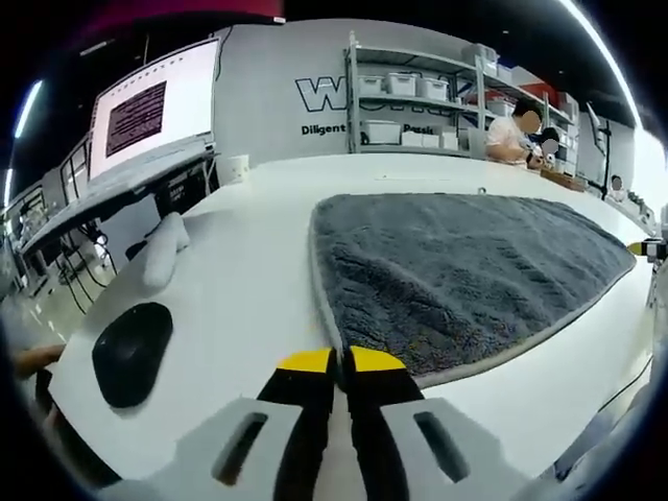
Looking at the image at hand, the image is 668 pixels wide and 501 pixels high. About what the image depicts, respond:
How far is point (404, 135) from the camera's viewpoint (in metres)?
2.155

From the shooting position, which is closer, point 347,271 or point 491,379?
point 491,379

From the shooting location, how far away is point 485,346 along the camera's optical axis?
0.106 metres

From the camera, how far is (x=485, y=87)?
208.6cm

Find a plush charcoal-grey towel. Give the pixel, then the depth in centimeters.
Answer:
(459, 271), 17.2 centimeters

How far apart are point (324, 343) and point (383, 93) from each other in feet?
8.245

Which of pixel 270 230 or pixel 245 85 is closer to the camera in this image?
pixel 270 230

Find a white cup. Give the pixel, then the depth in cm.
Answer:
[239, 168], 60.3 cm

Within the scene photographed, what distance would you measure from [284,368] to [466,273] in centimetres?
16.2

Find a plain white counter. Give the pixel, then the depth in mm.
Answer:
(251, 282), 189 mm

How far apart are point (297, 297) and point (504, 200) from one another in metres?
0.441

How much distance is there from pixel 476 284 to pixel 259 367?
0.173m

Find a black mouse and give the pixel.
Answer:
(132, 353)

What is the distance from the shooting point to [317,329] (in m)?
0.140

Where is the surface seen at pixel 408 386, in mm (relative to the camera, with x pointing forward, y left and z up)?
(69, -27, -52)

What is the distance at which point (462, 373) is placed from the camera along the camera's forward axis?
0.098m

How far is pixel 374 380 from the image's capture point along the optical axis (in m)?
0.075

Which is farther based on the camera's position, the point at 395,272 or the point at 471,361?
the point at 395,272

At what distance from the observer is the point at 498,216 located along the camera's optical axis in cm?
28.4

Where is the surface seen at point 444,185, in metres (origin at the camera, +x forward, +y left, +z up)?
(0.460, -0.249, 0.151)

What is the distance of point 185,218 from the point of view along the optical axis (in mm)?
374
